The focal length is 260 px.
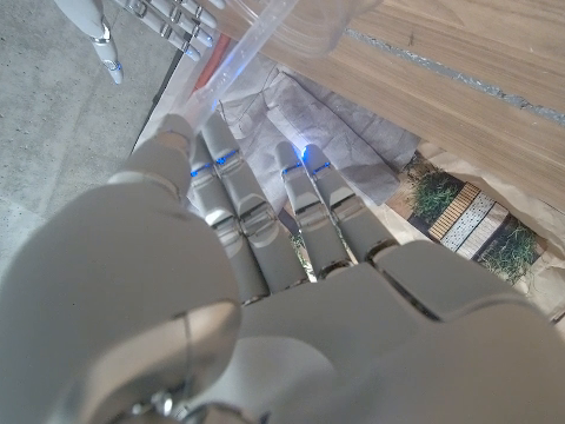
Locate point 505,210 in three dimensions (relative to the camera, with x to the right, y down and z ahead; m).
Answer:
(0.419, -0.003, 0.485)

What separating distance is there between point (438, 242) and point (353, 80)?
0.33m

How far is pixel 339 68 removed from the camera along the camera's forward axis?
19.60 inches

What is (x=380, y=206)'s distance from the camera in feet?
1.83

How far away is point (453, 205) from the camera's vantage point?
0.51m

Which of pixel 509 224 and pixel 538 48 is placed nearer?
pixel 538 48

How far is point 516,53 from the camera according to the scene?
0.757 ft

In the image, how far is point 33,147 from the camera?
725 mm

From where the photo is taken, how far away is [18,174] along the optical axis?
0.73 meters

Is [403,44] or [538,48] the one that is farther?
[403,44]

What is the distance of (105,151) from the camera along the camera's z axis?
873 mm

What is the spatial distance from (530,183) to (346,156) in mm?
339

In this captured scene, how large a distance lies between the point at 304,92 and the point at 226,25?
0.26 m

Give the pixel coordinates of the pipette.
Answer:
(238, 57)

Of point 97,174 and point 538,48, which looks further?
point 97,174

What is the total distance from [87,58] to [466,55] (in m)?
0.86

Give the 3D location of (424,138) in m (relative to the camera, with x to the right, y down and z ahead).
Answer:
(0.294, -0.139, 0.541)

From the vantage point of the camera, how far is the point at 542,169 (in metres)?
0.37
